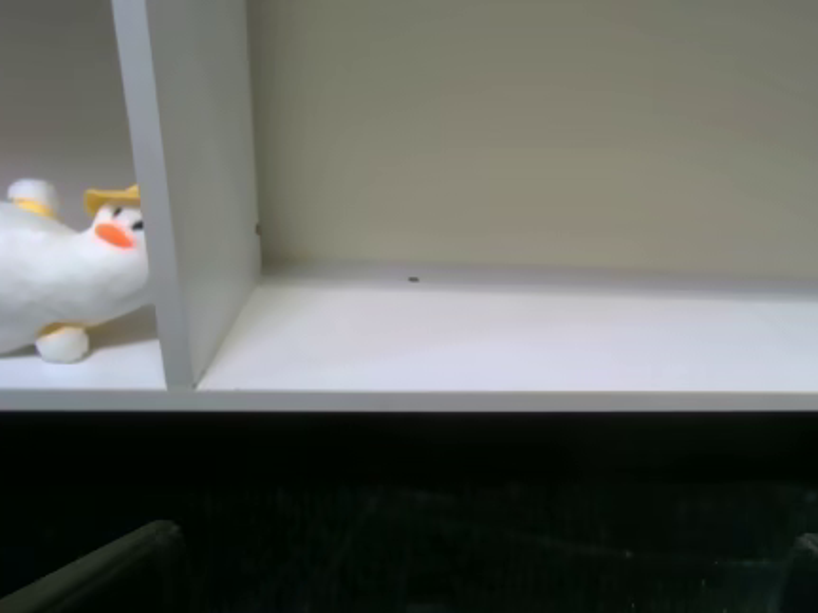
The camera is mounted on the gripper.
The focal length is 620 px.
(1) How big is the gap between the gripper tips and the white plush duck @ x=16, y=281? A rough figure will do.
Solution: Roughly 0.30 m
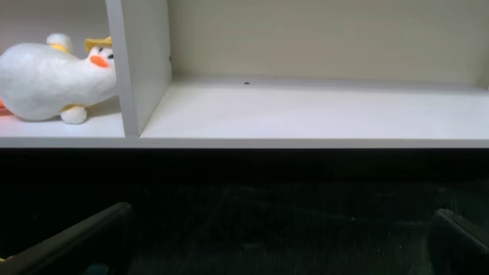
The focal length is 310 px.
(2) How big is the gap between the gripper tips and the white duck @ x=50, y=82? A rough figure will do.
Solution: Roughly 0.30 m
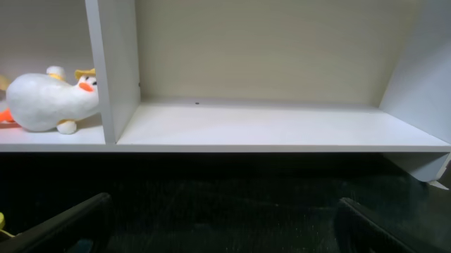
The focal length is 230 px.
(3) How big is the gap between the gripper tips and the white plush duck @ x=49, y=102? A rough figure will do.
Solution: Roughly 0.30 m
